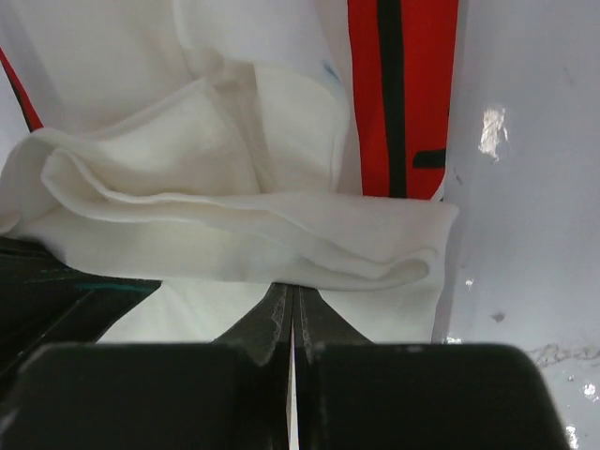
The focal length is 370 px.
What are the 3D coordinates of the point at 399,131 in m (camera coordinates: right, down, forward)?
(0.035, -0.032, 0.125)

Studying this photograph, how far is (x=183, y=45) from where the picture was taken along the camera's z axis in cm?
13.0

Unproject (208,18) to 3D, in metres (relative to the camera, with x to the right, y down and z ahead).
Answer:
(-0.030, -0.070, 0.123)

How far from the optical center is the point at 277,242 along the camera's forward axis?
0.127 meters

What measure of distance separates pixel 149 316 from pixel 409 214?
5.88 inches

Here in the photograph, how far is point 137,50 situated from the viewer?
0.135 meters

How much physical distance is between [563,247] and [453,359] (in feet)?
0.417

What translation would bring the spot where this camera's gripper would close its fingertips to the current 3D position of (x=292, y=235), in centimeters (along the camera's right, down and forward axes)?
(0.0, -1.7, -2.2)

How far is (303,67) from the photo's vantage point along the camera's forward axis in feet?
0.399

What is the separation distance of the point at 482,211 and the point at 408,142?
0.039 metres

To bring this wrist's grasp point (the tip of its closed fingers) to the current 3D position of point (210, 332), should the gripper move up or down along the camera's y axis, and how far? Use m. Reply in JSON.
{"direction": "down", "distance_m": 0.035}

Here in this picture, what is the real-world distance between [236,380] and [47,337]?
14.2 centimetres

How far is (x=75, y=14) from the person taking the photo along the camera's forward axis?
13.4 centimetres

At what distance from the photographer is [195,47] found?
0.129 metres

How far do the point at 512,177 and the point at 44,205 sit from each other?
0.589ft

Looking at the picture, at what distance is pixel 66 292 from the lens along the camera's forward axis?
0.146 m

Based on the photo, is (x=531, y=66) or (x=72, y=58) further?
(x=72, y=58)

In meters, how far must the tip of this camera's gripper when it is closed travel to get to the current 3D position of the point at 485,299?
0.079

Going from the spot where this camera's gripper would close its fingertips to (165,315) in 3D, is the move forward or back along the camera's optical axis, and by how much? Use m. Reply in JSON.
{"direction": "forward", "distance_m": 0.047}

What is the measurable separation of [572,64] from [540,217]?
5.0 centimetres

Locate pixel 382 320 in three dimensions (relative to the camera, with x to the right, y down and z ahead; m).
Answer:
(0.036, 0.041, 0.159)

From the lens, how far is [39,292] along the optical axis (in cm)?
13.6

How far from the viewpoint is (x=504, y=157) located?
0.124 meters

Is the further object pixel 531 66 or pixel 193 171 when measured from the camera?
pixel 193 171
